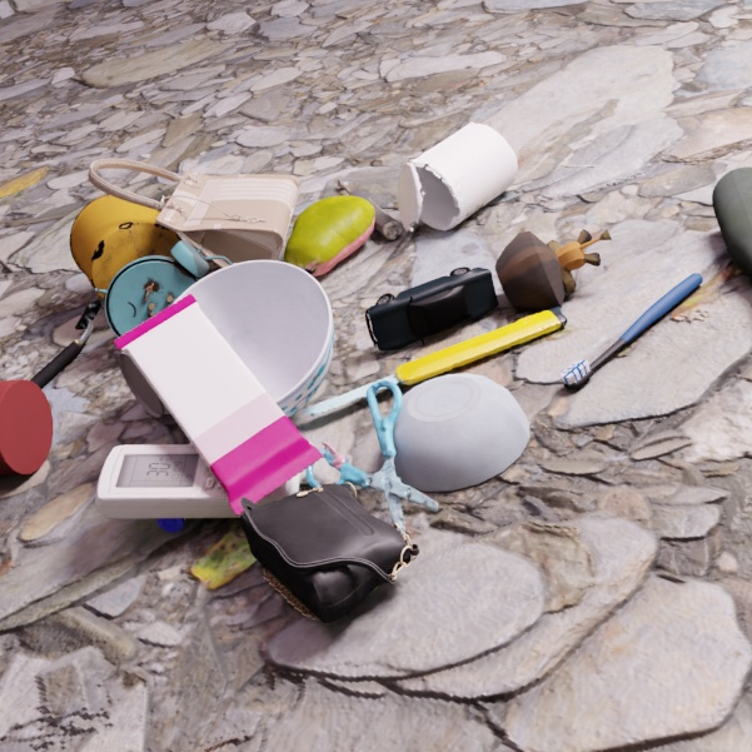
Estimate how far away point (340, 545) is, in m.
0.687
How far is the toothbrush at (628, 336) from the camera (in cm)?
87.6
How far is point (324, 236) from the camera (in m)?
1.095
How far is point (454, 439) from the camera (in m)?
0.785
